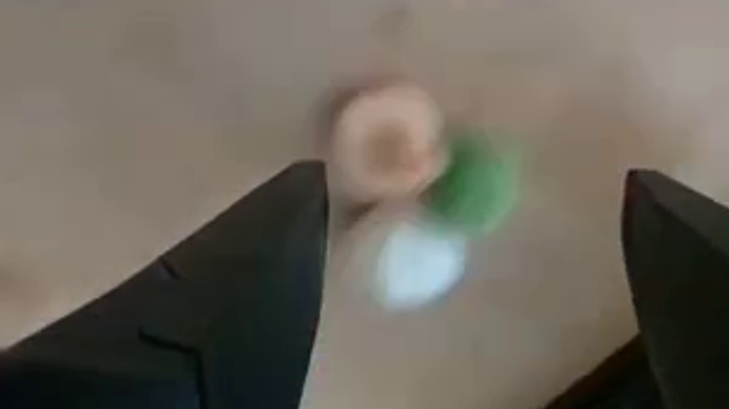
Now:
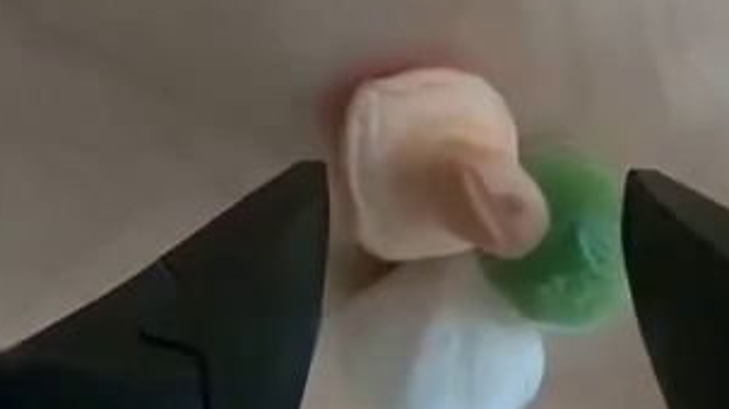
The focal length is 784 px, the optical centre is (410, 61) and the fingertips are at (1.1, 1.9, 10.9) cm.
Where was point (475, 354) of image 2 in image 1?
[421, 249]
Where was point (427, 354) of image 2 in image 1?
[392, 250]
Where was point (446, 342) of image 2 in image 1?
[403, 243]
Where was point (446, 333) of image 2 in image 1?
[404, 237]
